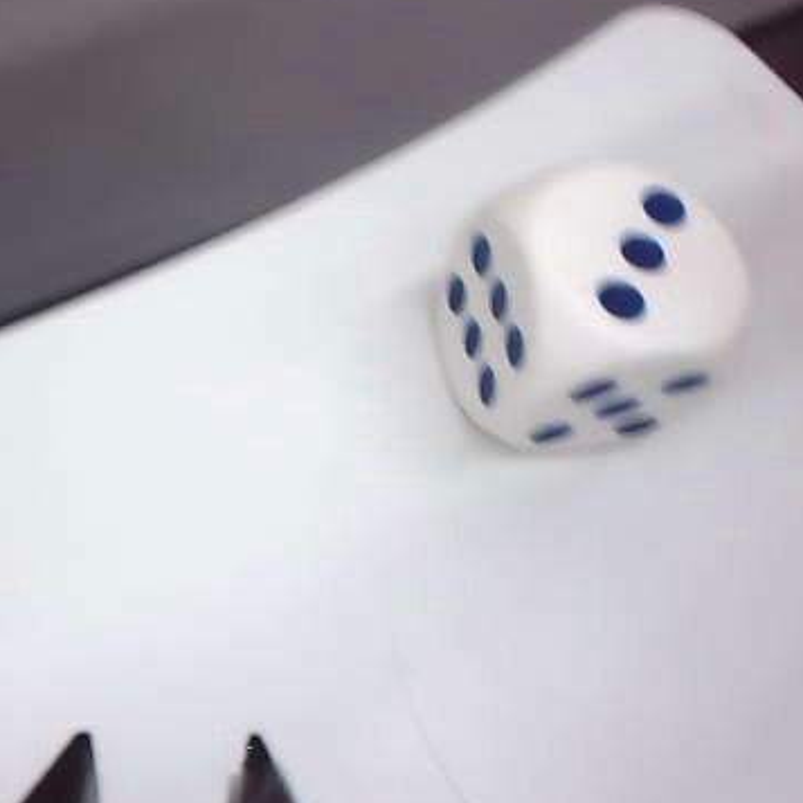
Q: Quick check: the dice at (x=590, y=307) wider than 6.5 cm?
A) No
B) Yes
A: B) Yes
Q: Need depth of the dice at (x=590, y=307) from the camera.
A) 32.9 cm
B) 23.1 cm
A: A) 32.9 cm
